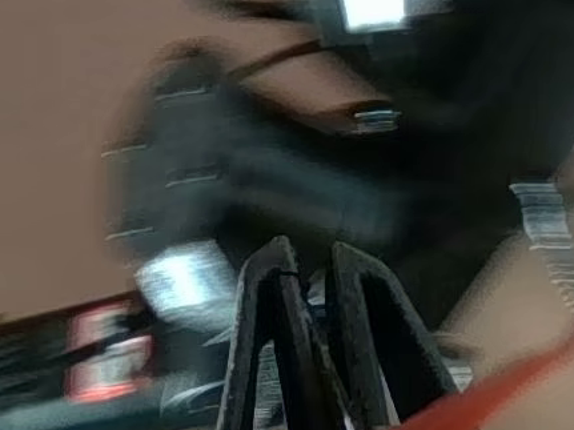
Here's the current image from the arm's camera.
Report the depth value at the spot at pixel (392, 171).
Answer: 25.7 cm
How long would a straight line from the spot at pixel (59, 358) to the spot at pixel (392, 171) be?
Answer: 14.6 cm
What's the camera's distance to the spot at pixel (509, 37)?
Answer: 24.9 cm
Judging by depth only, is the spot at pixel (59, 358) nearer to the viewer than the spot at pixel (565, 141)? Answer yes or no.
Answer: no
Measure the straight-line distance from the spot at pixel (477, 139) to the spot at pixel (565, 141).
Answer: 2.7 cm
What's the camera's distance to the spot at pixel (337, 20)?
Answer: 23.7 cm
how far away is the spot at pixel (541, 27) from the camera in this shot
Answer: 24.7 cm
Would the spot at pixel (477, 139) be more than 50 cm from the camera in this shot? Answer yes or no.
Answer: no
